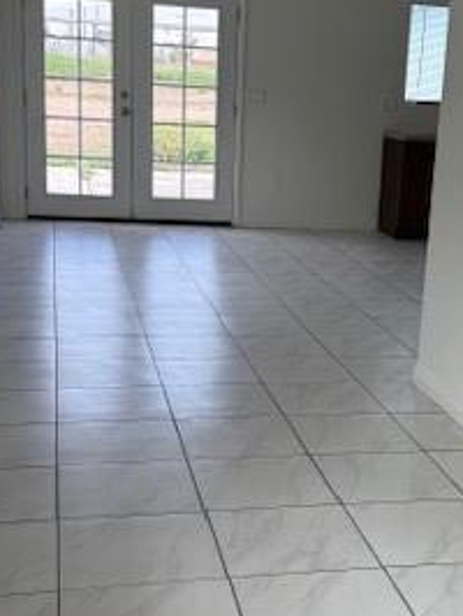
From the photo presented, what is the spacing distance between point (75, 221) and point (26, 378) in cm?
448

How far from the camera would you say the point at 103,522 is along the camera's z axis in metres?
2.92

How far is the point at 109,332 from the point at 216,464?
1768mm

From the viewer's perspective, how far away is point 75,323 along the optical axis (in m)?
5.15

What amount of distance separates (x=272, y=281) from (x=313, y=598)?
412cm

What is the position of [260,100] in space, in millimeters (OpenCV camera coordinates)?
(262, -1803, 8586)

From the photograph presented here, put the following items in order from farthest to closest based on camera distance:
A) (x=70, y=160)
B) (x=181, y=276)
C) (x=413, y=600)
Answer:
1. (x=70, y=160)
2. (x=181, y=276)
3. (x=413, y=600)

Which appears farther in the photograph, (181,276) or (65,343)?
(181,276)

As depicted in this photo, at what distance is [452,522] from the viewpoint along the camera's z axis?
298 cm

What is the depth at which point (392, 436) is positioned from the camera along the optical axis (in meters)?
3.71

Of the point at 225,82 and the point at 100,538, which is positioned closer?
the point at 100,538

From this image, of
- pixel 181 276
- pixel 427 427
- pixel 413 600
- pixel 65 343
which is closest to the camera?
pixel 413 600

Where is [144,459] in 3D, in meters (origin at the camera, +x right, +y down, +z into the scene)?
(-0.30, 0.53, 3.41)

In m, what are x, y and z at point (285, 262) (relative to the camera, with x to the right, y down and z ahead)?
(0.41, -0.33, 7.20)

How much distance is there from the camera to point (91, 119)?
8413 millimetres

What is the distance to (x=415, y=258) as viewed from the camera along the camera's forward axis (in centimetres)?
760

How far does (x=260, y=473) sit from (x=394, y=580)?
814 mm

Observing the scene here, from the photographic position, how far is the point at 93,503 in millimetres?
3047

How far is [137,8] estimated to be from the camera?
8.27 m

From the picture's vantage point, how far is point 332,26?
857 cm

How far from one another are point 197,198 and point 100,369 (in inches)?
179

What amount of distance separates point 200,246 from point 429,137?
7.42 ft

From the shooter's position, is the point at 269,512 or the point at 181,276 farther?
the point at 181,276
